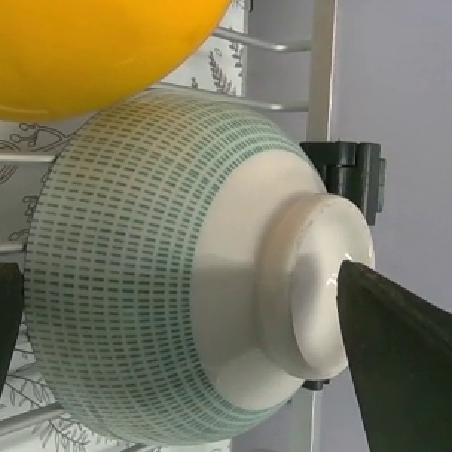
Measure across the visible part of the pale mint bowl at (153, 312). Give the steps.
Real span ≈ 9.5 cm
Opposite edges: (147, 443), (240, 104)
Span in pixels = sqrt((240 - 147)^2 + (443 - 104)^2) = 352 px
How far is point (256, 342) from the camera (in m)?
0.14
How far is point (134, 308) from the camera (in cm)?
13.5
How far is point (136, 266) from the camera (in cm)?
13.5
